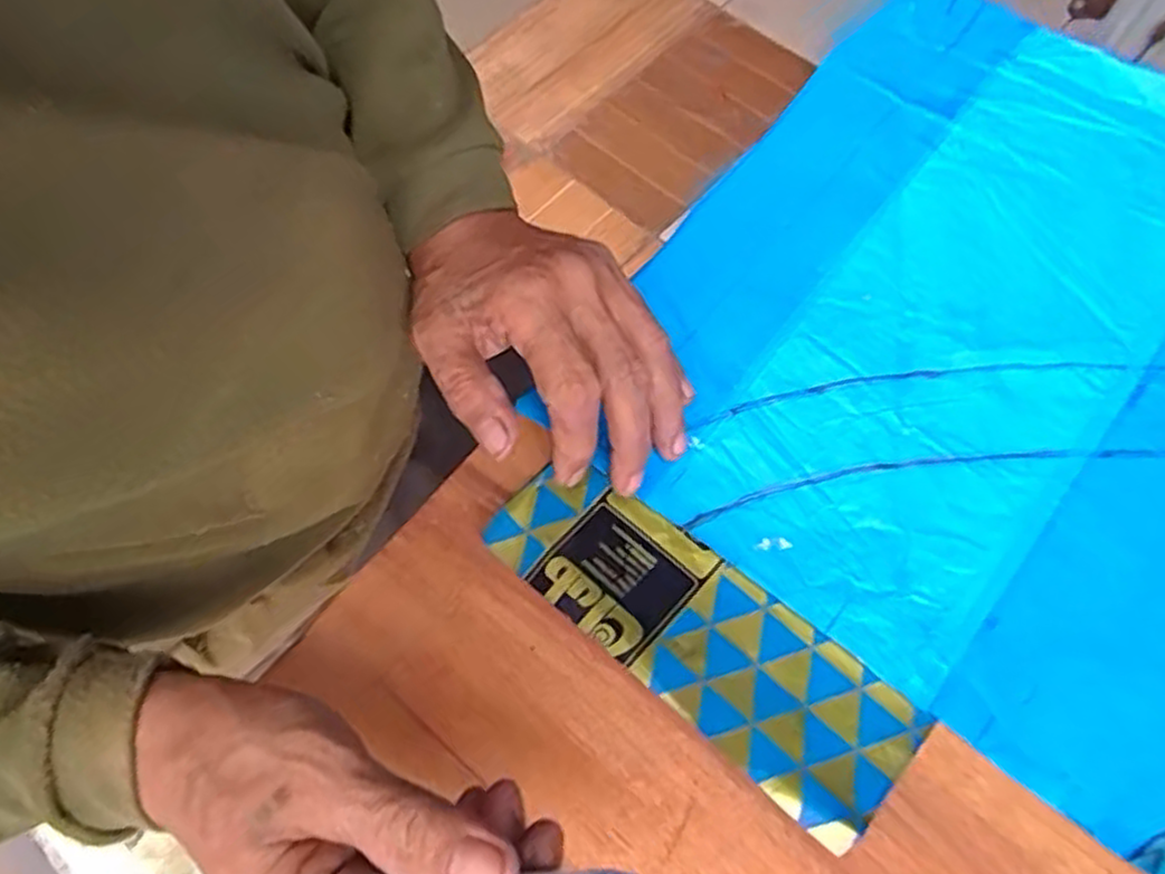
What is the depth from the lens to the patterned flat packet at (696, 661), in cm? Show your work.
Edge pixels: (515, 492), (888, 790)
Actual size parallel to the image plane ≈ 21.5 cm
Size in pixels = √((888 − 515)² + (790 − 492)²) = 477 px
Focal length ≈ 790 px
Depth = focal length × actual size ÷ size in pixels = 790 × 21.5 ÷ 477 = 35.6 cm
